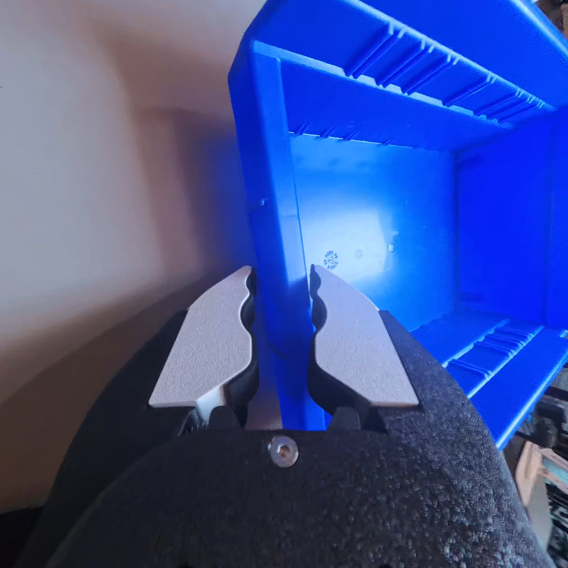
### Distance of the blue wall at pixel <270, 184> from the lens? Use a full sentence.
The blue wall at pixel <270, 184> has a depth from the camera of 106 millimetres.

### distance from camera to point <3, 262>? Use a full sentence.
Looking through the camera, point <3, 262> is about 100 millimetres away.

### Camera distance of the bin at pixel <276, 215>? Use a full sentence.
The depth at the bin at pixel <276, 215> is 108 millimetres.

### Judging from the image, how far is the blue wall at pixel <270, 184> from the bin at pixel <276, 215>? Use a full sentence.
The segment joining the blue wall at pixel <270, 184> and the bin at pixel <276, 215> has a length of 14 millimetres.

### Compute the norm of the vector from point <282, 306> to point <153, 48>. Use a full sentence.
Taking depth into account, point <282, 306> and point <153, 48> are 146 millimetres apart.

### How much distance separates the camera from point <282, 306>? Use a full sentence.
Point <282, 306> has a depth from the camera of 117 millimetres.

